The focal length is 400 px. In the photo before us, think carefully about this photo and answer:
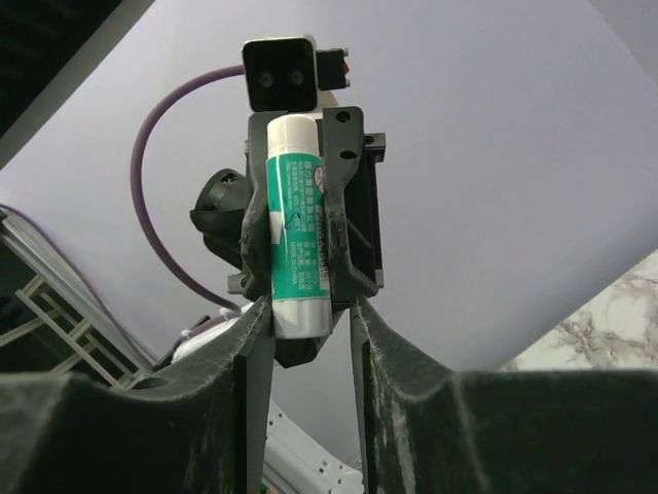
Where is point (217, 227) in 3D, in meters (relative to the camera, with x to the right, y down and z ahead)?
(-0.084, -0.016, 0.295)

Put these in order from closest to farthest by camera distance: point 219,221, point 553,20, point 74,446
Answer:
point 74,446 < point 219,221 < point 553,20

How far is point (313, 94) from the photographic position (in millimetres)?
240

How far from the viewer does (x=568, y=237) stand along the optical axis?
0.755 meters

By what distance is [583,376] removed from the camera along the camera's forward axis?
0.110ft

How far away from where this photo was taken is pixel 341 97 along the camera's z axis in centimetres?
71.5

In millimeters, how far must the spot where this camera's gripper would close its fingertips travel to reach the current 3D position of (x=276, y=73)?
149

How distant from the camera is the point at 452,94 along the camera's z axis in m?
0.708

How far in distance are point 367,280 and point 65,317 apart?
296.0 centimetres

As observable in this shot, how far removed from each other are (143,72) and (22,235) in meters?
0.396

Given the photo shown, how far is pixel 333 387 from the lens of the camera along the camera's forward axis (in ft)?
2.761

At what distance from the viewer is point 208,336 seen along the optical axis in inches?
18.15

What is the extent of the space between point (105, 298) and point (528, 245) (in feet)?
2.757

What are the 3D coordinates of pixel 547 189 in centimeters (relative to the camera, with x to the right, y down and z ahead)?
(39.7, -11.1, 73.8)

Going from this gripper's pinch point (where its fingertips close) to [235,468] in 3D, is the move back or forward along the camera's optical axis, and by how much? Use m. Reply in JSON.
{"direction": "back", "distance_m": 0.060}

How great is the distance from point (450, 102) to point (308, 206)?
671mm

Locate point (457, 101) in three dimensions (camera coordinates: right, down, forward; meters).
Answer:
(0.221, -0.263, 0.711)

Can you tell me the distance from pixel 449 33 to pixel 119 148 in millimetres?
627

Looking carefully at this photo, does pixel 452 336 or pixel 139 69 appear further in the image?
pixel 452 336

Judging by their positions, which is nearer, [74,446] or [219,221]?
[74,446]

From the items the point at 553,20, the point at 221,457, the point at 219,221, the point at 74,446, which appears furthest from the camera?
the point at 553,20

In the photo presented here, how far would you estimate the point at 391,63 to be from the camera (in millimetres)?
700

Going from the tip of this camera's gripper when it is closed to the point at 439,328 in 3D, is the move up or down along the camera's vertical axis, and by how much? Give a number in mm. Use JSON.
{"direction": "down", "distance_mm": 137}

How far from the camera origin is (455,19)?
2.238ft

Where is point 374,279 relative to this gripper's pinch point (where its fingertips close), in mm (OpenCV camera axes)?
(26, -6, 41)

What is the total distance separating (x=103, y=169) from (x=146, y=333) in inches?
13.21
